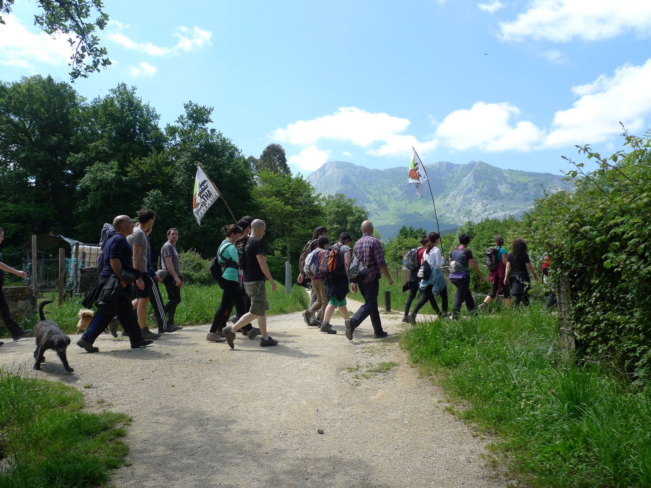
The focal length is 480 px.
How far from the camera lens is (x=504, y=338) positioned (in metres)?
6.01

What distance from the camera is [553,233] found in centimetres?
511

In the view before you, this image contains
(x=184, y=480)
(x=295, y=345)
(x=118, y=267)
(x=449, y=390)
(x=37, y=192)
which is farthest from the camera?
(x=37, y=192)

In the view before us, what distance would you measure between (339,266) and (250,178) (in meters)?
37.6

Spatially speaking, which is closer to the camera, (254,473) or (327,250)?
(254,473)

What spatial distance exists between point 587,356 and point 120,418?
436 cm

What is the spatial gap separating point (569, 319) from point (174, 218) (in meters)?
37.5

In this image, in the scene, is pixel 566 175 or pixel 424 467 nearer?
pixel 424 467

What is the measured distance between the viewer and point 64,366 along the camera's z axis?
555cm

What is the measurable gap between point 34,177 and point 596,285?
46.1 m

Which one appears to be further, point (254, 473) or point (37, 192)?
point (37, 192)

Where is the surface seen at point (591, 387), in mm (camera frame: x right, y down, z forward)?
(2130, 1152, 3854)

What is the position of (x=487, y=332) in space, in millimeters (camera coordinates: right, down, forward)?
(2154, 1176, 6370)

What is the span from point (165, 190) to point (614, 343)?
4084 centimetres

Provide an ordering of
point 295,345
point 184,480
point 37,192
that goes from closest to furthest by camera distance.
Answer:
point 184,480 → point 295,345 → point 37,192

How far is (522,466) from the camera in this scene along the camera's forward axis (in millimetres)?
3381

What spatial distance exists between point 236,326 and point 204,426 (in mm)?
3009

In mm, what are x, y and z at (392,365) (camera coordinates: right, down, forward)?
(911, 1648, 6476)

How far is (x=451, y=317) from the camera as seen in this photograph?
788cm

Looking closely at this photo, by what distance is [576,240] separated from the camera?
4.63 metres

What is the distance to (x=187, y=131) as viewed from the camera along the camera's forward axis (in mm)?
43745

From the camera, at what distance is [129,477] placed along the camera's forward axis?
323cm

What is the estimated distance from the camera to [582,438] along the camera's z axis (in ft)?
11.1
